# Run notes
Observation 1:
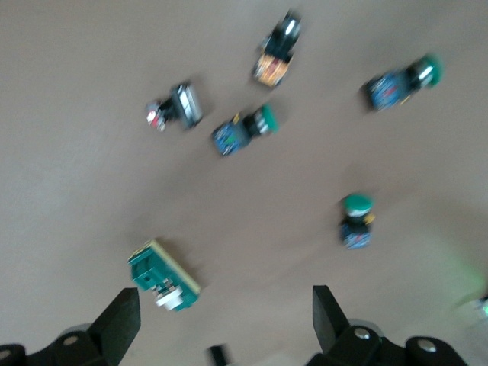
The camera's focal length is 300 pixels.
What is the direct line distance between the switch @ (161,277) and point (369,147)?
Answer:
14 inches
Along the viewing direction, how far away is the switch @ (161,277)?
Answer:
17 inches
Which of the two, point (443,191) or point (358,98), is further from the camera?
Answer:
point (443,191)
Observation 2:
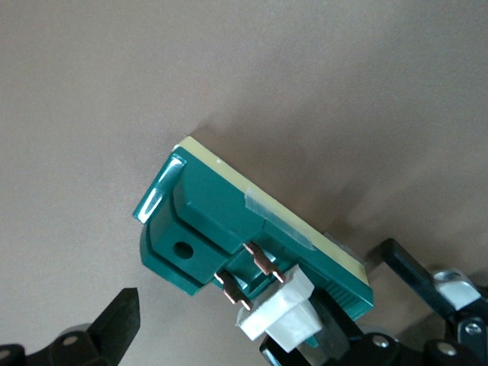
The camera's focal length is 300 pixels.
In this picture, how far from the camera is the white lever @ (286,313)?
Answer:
5 inches
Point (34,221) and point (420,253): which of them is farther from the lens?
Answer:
point (34,221)
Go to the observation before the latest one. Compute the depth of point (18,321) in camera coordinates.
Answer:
20 inches
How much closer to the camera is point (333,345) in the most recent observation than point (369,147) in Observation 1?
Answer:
11 inches
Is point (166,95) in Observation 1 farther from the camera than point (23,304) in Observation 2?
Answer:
yep
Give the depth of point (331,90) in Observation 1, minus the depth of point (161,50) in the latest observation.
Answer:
9 inches
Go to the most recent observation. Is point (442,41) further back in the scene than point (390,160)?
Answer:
nope
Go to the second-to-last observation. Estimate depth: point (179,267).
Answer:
18 inches
